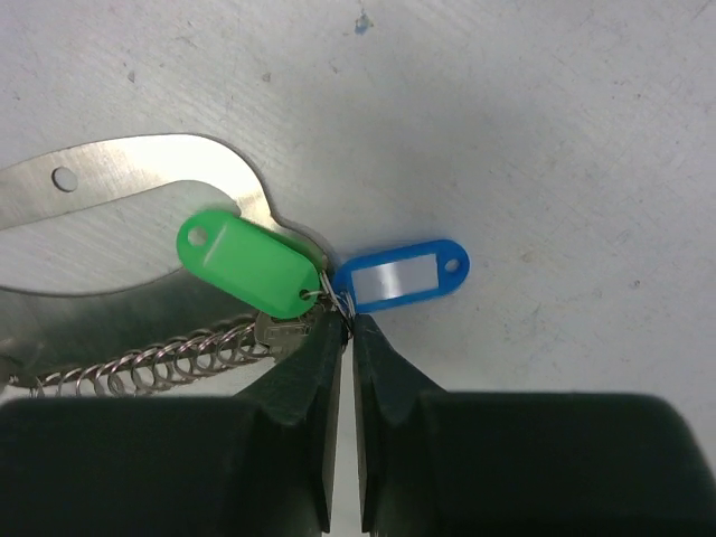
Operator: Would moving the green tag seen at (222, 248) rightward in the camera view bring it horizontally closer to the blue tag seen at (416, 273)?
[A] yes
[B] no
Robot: [A] yes
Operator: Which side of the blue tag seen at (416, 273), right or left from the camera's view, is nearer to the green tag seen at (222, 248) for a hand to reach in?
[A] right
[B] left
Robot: [B] left
